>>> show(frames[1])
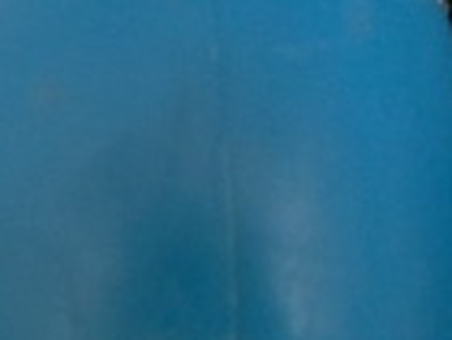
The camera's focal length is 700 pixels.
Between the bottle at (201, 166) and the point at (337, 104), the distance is 0.015 m.
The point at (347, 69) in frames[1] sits 0.075 m from the camera.
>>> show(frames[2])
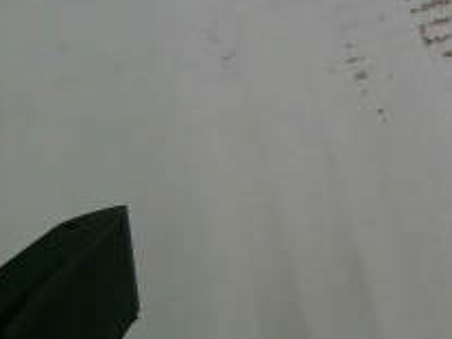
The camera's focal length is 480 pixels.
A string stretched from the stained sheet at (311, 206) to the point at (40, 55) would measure 0.161 m.
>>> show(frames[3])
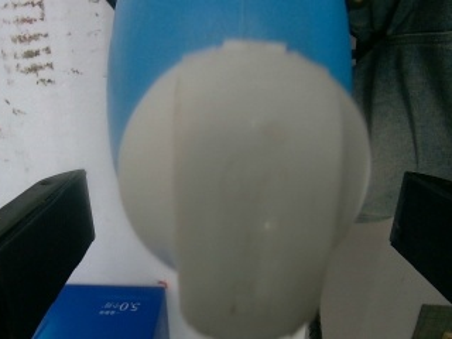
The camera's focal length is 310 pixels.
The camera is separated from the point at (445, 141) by 0.360 m.
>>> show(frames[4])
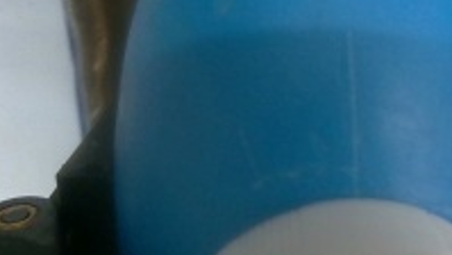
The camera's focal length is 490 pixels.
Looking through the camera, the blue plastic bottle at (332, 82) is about 0.065 m away.
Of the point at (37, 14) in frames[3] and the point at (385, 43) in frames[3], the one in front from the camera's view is the point at (37, 14) in frames[3].
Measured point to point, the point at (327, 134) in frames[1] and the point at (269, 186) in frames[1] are 0.008 m apart.
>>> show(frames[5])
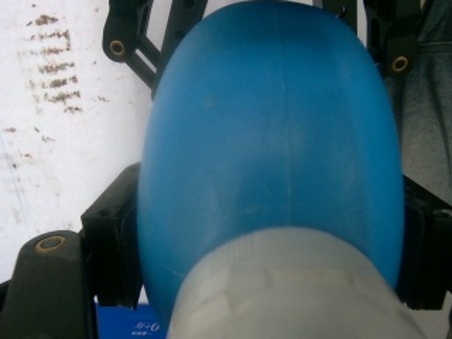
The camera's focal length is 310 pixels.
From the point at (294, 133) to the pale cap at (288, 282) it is 0.030 m.
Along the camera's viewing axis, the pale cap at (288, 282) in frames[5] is 0.052 m out.
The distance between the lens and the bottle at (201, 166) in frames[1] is 0.068 m.
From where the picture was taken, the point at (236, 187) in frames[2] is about 0.220 m away.
